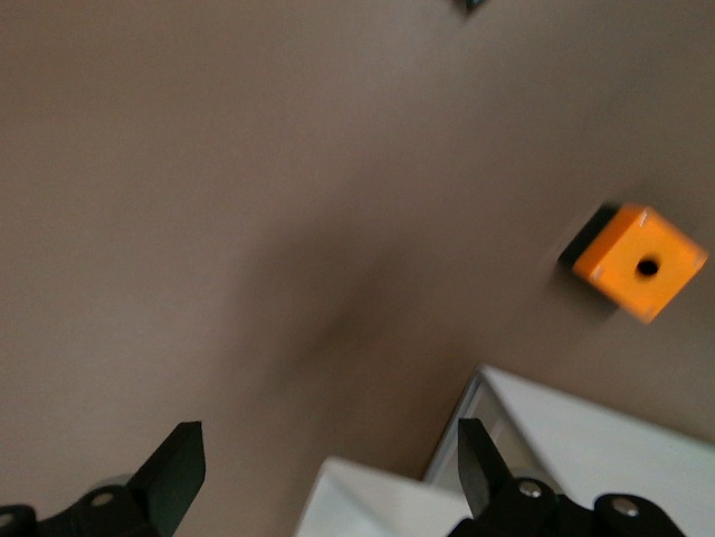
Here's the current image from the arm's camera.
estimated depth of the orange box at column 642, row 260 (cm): 38.4
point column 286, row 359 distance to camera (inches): 18.5
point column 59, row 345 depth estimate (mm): 461
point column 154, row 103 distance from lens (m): 0.398
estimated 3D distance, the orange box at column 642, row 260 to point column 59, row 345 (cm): 58.8
